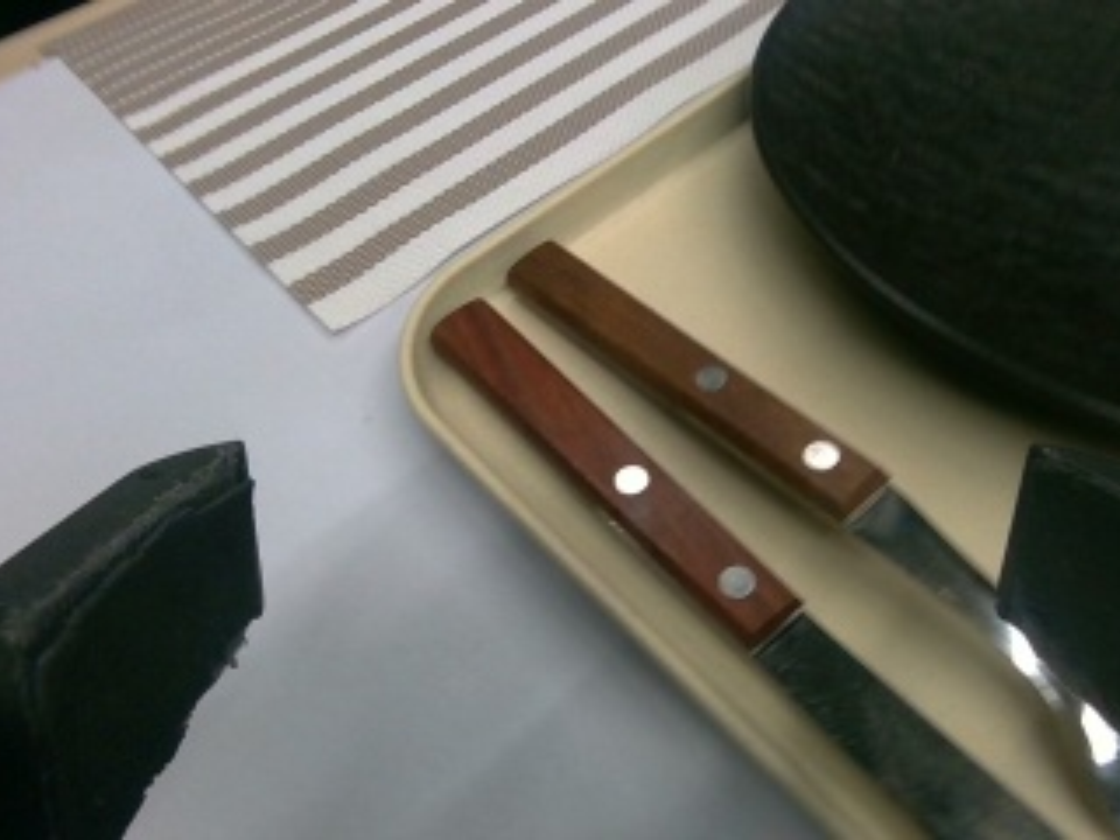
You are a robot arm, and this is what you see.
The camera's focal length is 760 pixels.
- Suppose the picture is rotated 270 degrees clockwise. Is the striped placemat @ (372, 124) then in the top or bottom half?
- Bottom.
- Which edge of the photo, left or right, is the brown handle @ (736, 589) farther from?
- Left.
